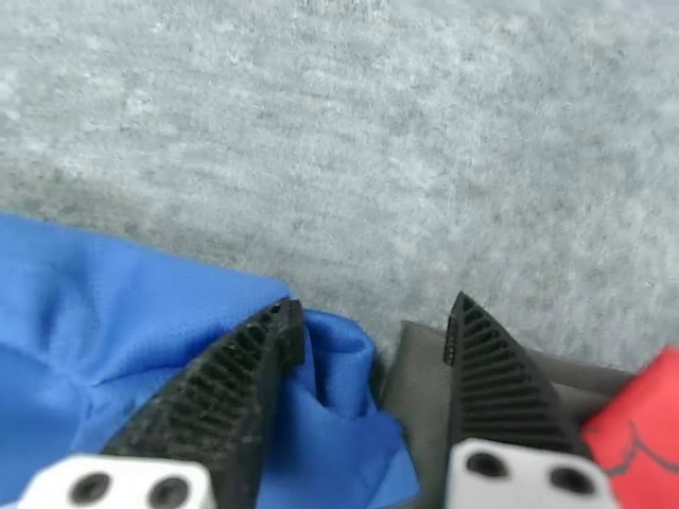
So how far away from us is the blue shirt near <107, 339> in this picture? (in cm) Leave out the unit. -> 12.8
Tell me how far into the scene the dark shirt near <414, 371> sits, measured from the camera. (in cm) Leave out the unit. -> 14.3
Is the spot at pixel <575, 260> or is the spot at pixel <91, 372> the farther one from the camera? -> spot at pixel <575, 260>
Does the spot at pixel <45, 142> lie beyond 7.8 centimeters of the camera? Yes or no? -> Yes.
Would you say the spot at pixel <602, 69> is behind the spot at pixel <641, 478>, depth-wise, from the camera's view? Yes or no? -> Yes.
